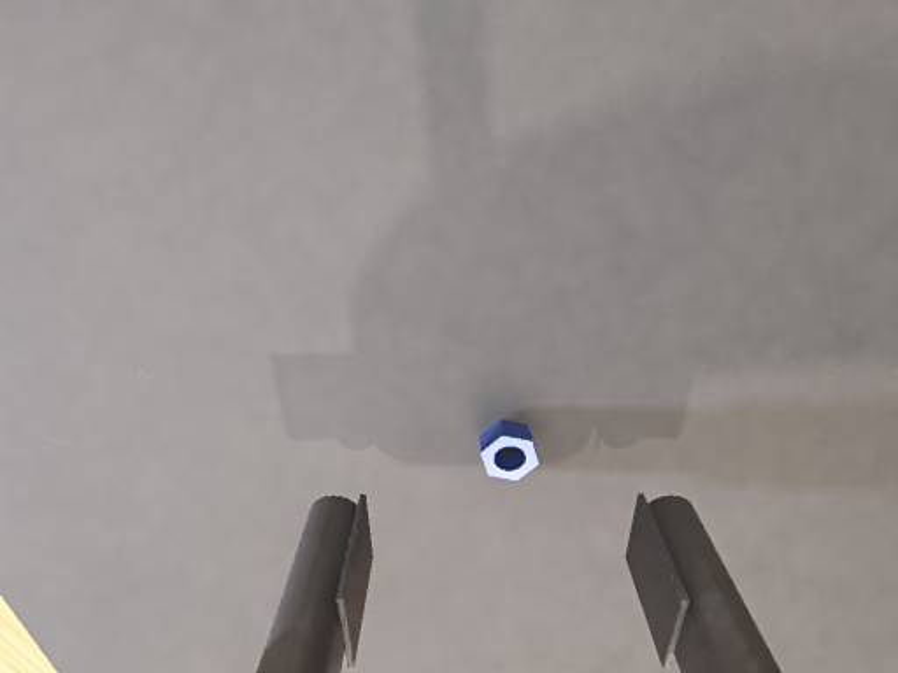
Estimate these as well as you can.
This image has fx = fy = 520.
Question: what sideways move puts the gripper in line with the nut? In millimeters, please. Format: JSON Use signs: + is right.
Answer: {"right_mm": 6}

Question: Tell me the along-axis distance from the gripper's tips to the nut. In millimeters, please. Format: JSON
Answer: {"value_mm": 34}

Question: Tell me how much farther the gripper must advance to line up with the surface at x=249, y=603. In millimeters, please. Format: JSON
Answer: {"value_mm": 38}

